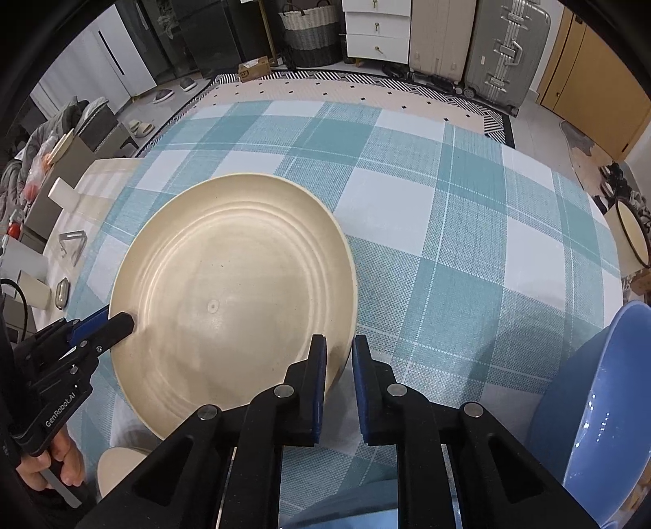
From where this photo was taken, how far away is pixel (474,267)?
(A) 27.5 centimeters
(B) 17.5 centimeters
Answer: (B)
Find out if pixel (181,371) is farther than 40 centimeters from the camera
(A) Yes
(B) No
Answer: (B)
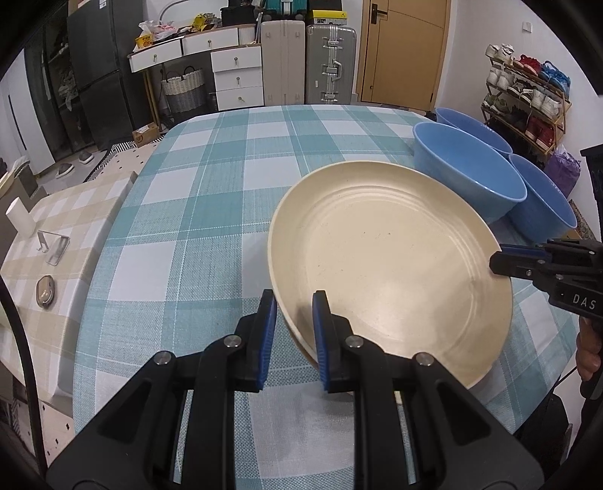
From where this photo was taken, how far away is pixel (185,339)?
(A) 35.1 centimeters
(B) 9.9 centimeters
(C) 18.7 centimeters
Answer: (C)
Find out if pixel (449,383) is farther than 10 centimeters from the camera
(A) Yes
(B) No
Answer: (B)
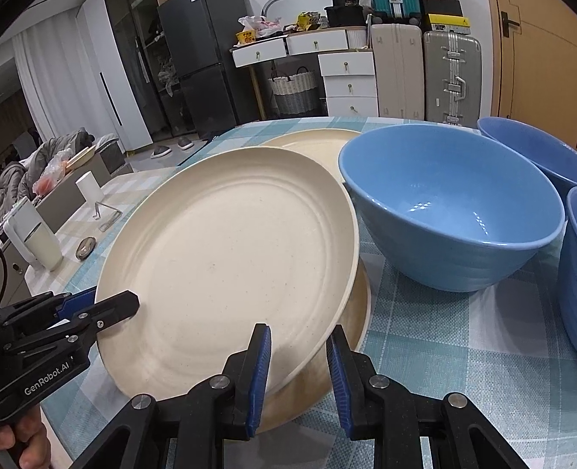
From where this photo was taken, how far away is pixel (341,99)?
(A) 104.7 centimeters
(B) 288.0 centimeters
(C) 63.1 centimeters
(D) 173.6 centimeters
Answer: (D)
Find out if pixel (253,395) is farther than 3 centimeters from the camera
(A) Yes
(B) No
Answer: (A)
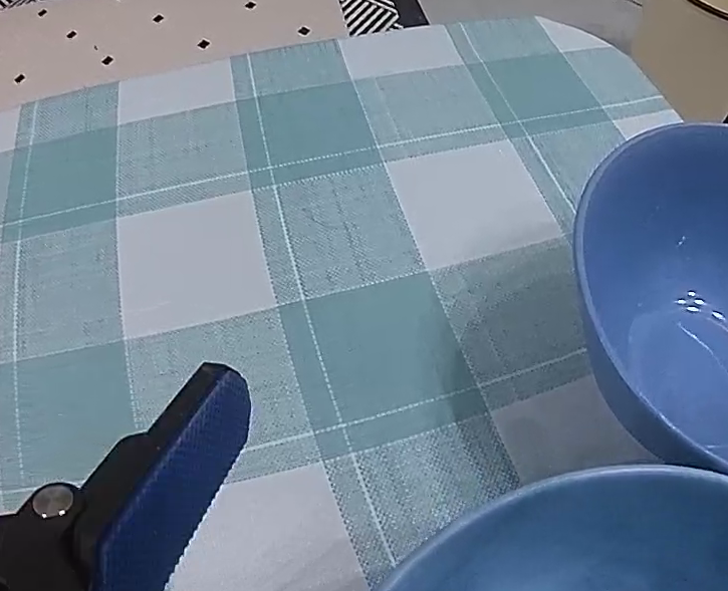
From where this photo was taken, how far away is pixel (202,39)?
(A) 12.1 centimeters
(B) 26.6 centimeters
(C) 128.3 centimeters
(D) 58.4 centimeters
Answer: (C)
Find out if pixel (628,542) is farther than 40 centimeters from the camera
(A) No
(B) Yes
Answer: (A)
